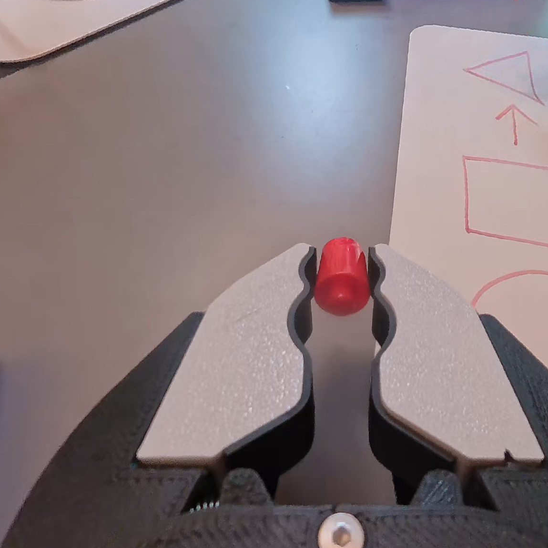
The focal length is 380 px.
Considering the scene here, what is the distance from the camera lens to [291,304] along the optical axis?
9.8 centimetres

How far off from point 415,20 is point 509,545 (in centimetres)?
37.3

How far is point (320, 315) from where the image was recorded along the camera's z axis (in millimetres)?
177

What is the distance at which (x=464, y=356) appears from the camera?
77 millimetres

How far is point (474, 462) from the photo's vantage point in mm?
58

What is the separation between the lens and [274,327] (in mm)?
92

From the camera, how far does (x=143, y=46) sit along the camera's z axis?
1.014 ft

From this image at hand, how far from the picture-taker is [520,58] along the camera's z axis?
0.877 ft

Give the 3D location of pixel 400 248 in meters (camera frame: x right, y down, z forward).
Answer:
(0.067, -0.013, 0.190)

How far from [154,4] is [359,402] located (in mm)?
348

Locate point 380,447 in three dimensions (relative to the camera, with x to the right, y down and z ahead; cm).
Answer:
(2.1, 3.4, 7.3)

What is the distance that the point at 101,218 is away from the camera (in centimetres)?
22.1

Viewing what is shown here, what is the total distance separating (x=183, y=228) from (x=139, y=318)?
5.2cm
